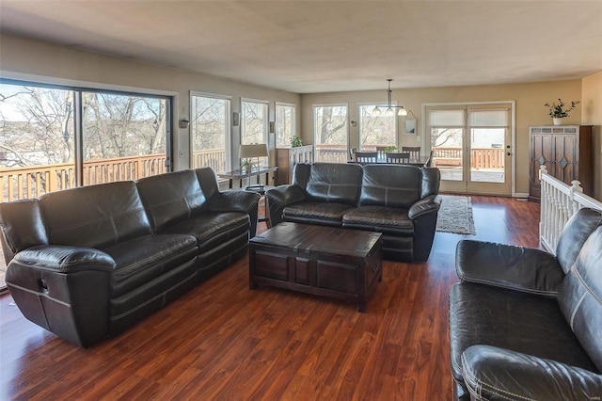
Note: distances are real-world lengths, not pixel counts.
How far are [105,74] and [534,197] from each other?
8008 millimetres

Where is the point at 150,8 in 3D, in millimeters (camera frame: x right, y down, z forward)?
(-1182, -1506, 2980)

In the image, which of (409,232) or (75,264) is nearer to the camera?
(75,264)

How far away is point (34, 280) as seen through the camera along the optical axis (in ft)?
8.29

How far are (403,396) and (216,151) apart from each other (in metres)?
5.71

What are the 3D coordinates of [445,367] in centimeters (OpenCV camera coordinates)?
(88, 102, 233)

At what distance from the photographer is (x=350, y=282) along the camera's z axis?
308 cm

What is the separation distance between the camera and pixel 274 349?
100 inches

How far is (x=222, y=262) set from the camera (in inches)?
155

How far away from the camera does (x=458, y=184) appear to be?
8.94 m

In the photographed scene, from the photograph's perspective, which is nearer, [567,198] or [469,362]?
[469,362]

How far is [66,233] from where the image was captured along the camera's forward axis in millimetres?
2984

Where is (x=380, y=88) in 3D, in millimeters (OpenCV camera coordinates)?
(1845, -2587, 8836)

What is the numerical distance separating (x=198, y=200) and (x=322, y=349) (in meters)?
2.53

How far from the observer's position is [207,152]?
22.2ft

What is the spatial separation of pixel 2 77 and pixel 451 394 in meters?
4.62

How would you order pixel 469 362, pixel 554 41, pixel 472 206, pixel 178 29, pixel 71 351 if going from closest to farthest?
pixel 469 362, pixel 71 351, pixel 178 29, pixel 554 41, pixel 472 206

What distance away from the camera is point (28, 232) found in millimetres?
2723

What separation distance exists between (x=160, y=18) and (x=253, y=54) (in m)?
1.62

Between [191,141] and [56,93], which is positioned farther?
[191,141]

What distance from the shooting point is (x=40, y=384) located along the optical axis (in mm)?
2193

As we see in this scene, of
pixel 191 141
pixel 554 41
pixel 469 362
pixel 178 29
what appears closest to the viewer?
pixel 469 362

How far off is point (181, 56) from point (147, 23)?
144 centimetres
